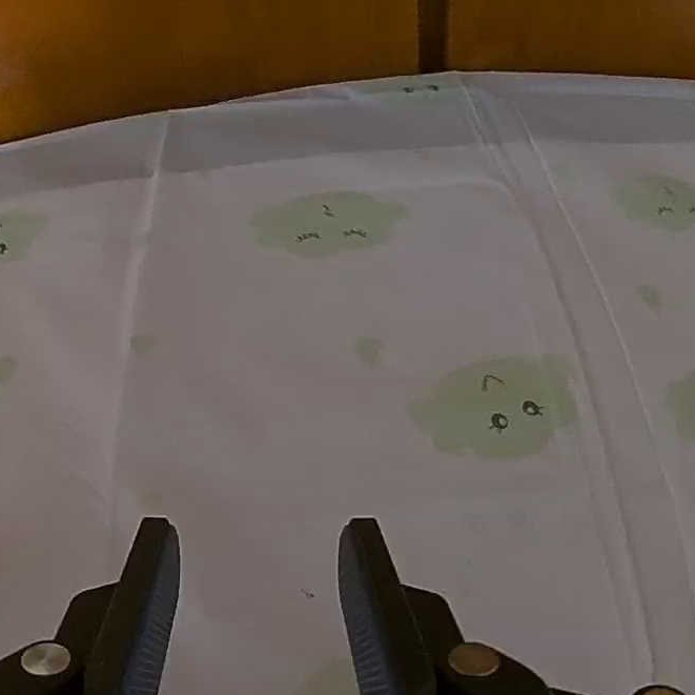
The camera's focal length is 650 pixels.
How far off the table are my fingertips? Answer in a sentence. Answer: I'd estimate 7.8cm.
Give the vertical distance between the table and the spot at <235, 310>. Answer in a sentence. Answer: It's 0.0cm up.
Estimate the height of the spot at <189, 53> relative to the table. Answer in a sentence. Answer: It's 2.7cm up.
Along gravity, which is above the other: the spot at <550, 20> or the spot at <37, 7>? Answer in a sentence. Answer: It's the spot at <37, 7>.
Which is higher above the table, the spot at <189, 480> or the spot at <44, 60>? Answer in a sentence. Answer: It's the spot at <44, 60>.
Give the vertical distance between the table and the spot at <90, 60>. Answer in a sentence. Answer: Its height is 3.5cm.
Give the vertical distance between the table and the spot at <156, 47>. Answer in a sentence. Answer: It's 3.5cm up.
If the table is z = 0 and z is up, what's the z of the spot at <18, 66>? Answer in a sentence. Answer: It's 4.1cm up.
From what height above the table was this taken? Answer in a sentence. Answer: The camera is at 20.4cm.
